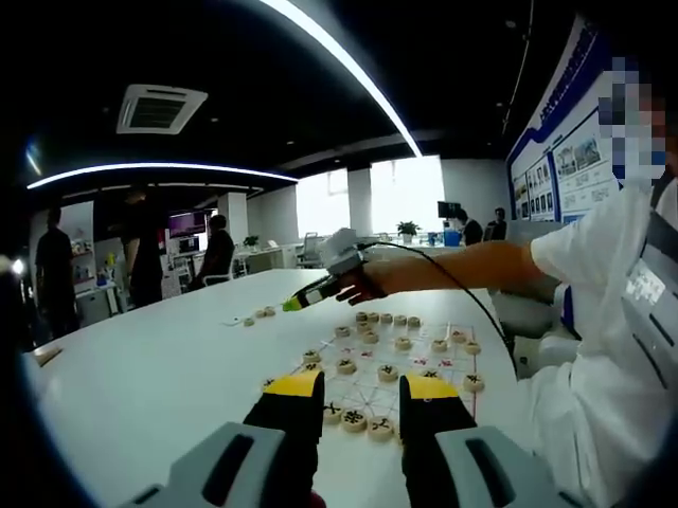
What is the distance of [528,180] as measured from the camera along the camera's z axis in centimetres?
247.8

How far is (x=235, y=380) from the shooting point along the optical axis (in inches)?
10.75

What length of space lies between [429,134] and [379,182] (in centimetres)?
173.6

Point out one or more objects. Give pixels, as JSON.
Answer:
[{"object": "board", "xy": [395, 394]}]

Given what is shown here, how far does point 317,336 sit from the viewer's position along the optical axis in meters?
0.426

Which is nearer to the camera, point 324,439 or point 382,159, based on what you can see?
point 324,439

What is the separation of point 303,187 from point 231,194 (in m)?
2.183

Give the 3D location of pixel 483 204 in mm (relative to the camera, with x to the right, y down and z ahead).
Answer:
(2619, -1402, 3895)

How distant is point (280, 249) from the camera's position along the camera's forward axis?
422.1 centimetres

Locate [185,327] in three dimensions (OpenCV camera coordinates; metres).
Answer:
(-0.445, 0.142, 0.458)

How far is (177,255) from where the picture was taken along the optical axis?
100.65 inches

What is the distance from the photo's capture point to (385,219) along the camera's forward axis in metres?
4.834

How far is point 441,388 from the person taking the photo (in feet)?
0.295

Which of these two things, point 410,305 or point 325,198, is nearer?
point 410,305

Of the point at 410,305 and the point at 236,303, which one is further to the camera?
the point at 236,303

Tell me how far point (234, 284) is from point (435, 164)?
4.645 meters

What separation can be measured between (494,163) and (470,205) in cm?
113.3

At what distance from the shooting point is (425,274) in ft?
1.295
